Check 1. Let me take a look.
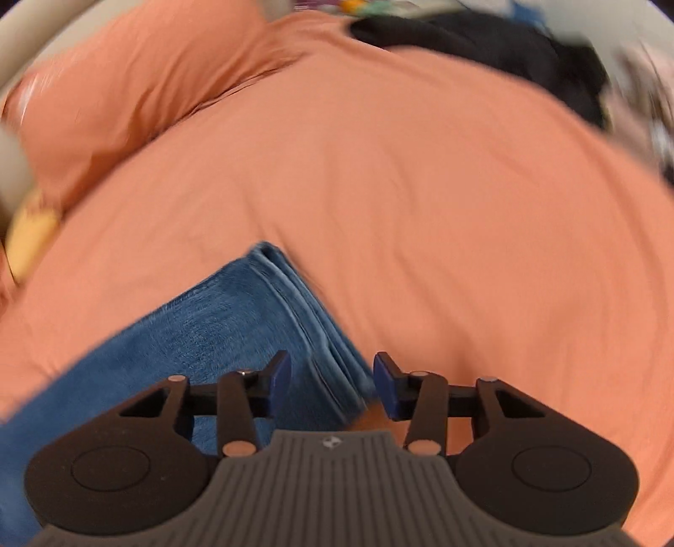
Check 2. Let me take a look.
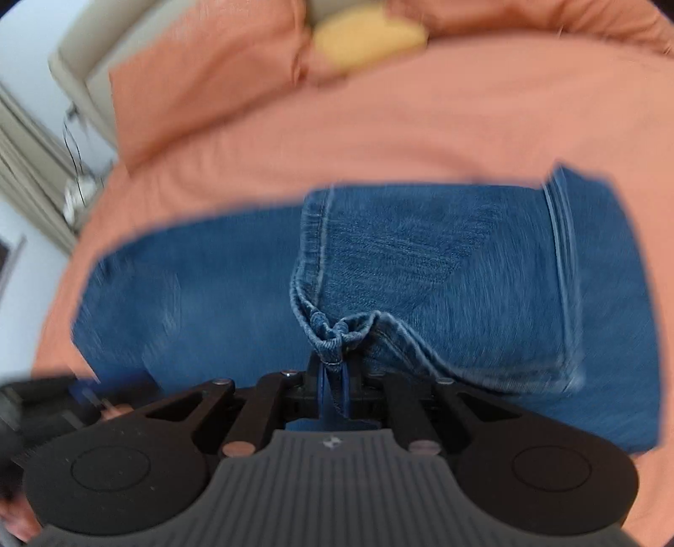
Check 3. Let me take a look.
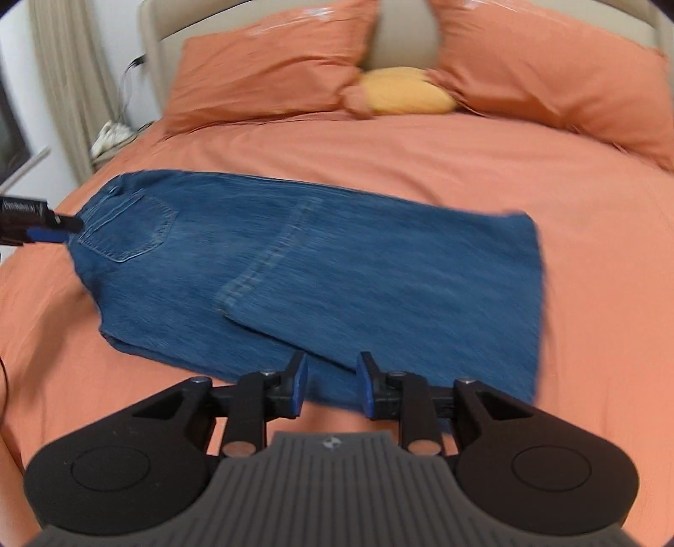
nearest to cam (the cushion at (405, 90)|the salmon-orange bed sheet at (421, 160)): The salmon-orange bed sheet.
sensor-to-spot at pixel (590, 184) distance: 0.330 metres.
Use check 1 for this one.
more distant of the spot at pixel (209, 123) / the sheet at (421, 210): The spot at pixel (209, 123).
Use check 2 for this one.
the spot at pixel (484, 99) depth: 0.304 metres.
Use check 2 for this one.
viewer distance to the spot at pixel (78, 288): 0.579 metres.
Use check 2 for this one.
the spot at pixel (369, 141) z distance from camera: 0.348 metres.
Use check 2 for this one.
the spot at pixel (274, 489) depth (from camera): 0.045 metres.
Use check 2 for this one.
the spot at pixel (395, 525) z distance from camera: 0.037 metres.
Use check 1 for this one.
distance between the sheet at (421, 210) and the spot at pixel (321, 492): 0.255 metres.
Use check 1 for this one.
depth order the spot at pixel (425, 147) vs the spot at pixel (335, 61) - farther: The spot at pixel (335, 61).
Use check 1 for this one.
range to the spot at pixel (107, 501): 0.034 metres.
